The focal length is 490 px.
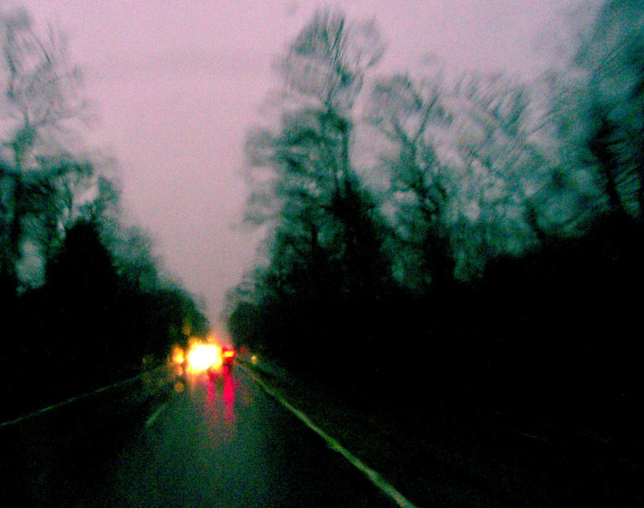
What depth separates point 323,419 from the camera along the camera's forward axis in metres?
10.5

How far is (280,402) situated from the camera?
45.9 feet

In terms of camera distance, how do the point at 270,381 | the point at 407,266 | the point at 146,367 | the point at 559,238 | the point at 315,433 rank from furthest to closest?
the point at 146,367 > the point at 407,266 > the point at 270,381 > the point at 559,238 > the point at 315,433

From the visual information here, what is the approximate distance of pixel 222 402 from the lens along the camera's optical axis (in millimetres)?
28291

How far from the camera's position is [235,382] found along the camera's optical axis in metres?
28.7

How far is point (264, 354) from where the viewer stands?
36.8 metres

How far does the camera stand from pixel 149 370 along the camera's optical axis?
3502cm

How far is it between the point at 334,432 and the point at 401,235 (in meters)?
18.9

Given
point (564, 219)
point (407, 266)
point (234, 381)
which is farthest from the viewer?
point (234, 381)

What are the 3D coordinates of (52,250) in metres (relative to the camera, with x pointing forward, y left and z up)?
(27.31, 15.82, 0.48)

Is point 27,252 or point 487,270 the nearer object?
point 487,270

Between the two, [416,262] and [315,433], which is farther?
[416,262]

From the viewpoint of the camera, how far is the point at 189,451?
6904 millimetres

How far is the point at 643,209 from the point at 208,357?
21423mm

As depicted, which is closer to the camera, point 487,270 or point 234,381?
point 487,270

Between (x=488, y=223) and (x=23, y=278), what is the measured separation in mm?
24366

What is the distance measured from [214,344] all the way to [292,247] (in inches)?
725

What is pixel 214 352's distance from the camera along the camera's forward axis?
28868mm

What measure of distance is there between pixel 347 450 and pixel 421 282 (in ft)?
64.5

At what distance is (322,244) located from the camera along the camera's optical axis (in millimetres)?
44801

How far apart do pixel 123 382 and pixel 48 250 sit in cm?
1037

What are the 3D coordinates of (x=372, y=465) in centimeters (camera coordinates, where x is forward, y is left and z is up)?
(641, -70, -274)

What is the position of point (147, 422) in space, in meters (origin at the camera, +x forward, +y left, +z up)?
(9.29, 3.50, -3.36)
